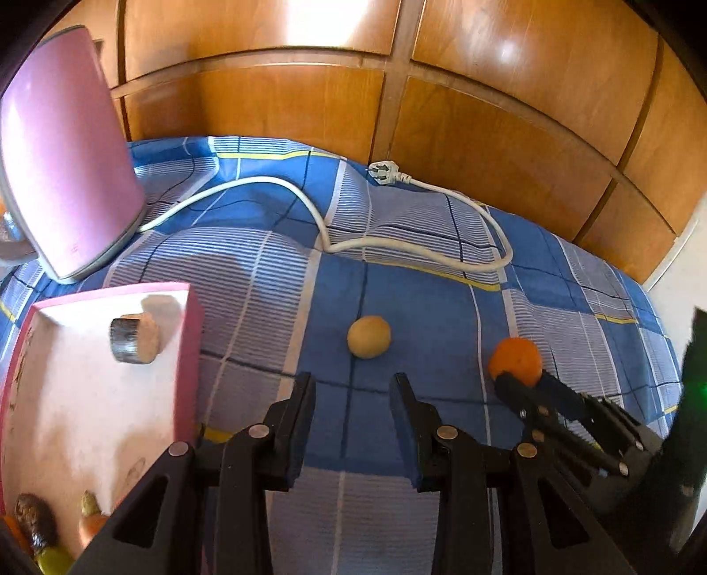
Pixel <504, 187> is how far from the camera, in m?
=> 0.31 meters
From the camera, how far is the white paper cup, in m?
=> I don't see the white paper cup anywhere in the frame.
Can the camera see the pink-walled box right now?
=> Yes
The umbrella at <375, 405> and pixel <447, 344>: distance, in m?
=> I'd need a view that shows the umbrella, and this one doesn't.
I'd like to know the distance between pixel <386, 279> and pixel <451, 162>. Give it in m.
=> 0.22 meters
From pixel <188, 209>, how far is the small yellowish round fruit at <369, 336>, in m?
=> 0.22 meters
